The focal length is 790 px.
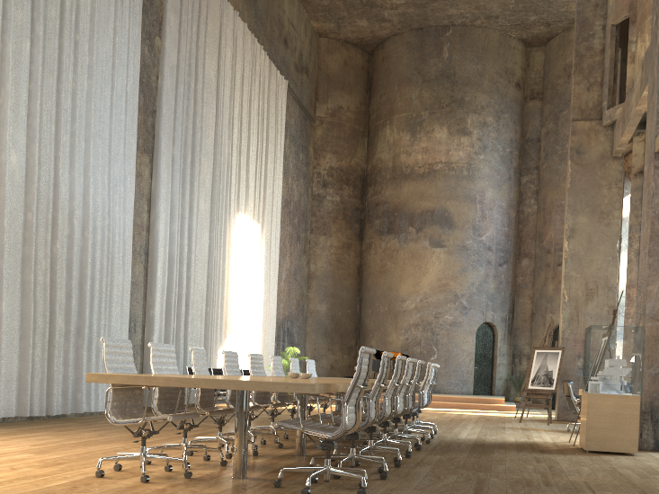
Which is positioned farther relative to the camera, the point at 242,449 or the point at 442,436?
the point at 442,436

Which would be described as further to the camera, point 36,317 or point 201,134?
point 201,134

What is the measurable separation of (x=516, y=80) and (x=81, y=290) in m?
18.4

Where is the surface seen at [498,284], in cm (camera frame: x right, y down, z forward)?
(526, 118, 2496)

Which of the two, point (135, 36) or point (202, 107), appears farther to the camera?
point (202, 107)

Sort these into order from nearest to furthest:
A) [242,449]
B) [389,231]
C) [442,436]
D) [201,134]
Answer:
[242,449]
[442,436]
[201,134]
[389,231]

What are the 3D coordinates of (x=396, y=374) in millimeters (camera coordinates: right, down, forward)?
(611, 1138, 7067)

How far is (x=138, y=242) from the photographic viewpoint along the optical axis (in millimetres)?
13813

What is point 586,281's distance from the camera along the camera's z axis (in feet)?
56.7

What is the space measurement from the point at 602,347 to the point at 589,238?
4080 centimetres

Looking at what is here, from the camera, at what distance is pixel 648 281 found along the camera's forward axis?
1042 centimetres

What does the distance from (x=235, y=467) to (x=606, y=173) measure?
13.9 meters

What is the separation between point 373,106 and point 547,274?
788 centimetres

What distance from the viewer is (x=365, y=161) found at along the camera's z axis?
2744 cm

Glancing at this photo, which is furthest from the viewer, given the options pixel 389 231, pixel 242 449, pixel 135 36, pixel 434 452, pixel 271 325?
pixel 389 231

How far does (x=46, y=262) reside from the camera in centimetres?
1069

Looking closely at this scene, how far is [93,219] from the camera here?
39.4ft

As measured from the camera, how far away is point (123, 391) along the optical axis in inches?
225

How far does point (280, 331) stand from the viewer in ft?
73.4

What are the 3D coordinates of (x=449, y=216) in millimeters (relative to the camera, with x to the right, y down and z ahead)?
(3637, -877, 24735)

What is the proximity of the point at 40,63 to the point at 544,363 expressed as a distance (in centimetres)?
1055

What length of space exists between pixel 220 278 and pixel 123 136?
4.84 metres

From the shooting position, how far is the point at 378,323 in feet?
82.7
